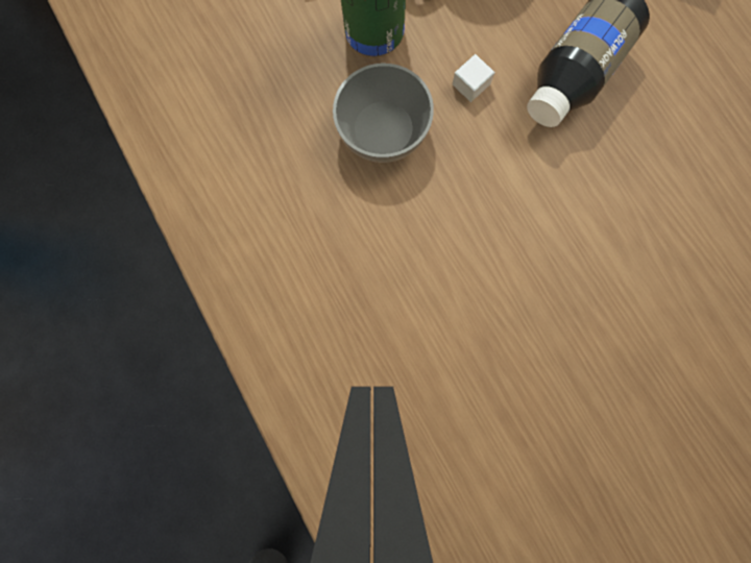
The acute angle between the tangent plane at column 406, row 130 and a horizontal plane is 1°.
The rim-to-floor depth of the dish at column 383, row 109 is 1.3 inches.
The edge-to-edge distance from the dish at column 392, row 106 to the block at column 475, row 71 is 1.3 inches.
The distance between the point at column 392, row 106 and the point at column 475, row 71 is 2.9 inches.
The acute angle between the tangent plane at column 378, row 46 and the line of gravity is 0°.
